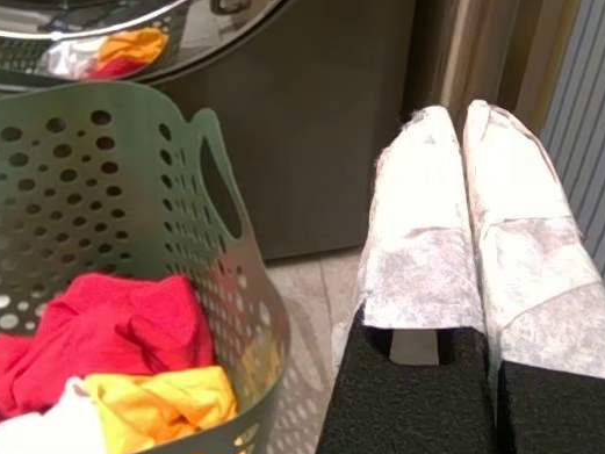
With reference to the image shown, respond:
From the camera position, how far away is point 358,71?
0.773 metres

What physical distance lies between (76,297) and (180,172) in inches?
7.14

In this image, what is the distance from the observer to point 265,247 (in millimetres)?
933

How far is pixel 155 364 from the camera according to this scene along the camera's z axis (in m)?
0.721

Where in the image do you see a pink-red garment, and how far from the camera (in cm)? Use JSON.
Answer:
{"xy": [99, 331], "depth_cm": 70.5}

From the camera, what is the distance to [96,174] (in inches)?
30.51

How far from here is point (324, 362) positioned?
33.75 inches

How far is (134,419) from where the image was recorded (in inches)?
26.18

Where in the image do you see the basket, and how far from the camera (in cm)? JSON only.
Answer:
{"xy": [1, 203], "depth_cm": 75.8}

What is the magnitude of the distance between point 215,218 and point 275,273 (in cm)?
33.6

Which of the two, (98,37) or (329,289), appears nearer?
(98,37)

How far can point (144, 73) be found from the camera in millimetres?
715

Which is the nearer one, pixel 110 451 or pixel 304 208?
pixel 110 451

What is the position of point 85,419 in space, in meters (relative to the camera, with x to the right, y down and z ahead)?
(-0.177, 0.157, 0.660)

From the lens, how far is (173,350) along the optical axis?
0.722 meters

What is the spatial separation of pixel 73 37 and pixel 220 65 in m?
0.134

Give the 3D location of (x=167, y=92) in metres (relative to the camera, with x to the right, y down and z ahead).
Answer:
(-0.130, -0.133, 0.743)

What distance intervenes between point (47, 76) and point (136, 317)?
0.772 ft
